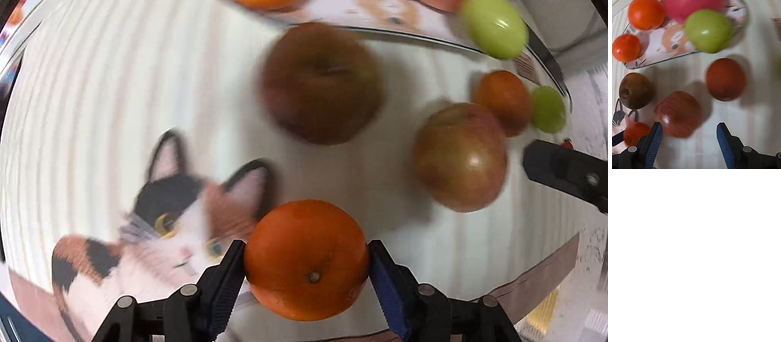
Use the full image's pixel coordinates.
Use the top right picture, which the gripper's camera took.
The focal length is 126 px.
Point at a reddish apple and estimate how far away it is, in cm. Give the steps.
Position in the image: (678, 113)
Edges: (664, 99), (694, 131)
Size in pixels = √((694 − 664)² + (131 − 99)²) = 44 px
Actual size ≈ 5.8 cm
Distance from the camera = focal length × actual size ÷ size in pixels = 126 × 5.8 ÷ 44 = 16.6 cm
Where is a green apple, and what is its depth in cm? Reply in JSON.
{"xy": [707, 30], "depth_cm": 12.0}
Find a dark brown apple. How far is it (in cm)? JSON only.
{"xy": [636, 91], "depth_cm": 18.4}
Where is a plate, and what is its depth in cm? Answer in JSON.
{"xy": [740, 10], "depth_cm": 15.5}
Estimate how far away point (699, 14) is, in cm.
12.2
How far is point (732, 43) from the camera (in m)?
0.18
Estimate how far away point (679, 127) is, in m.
0.15
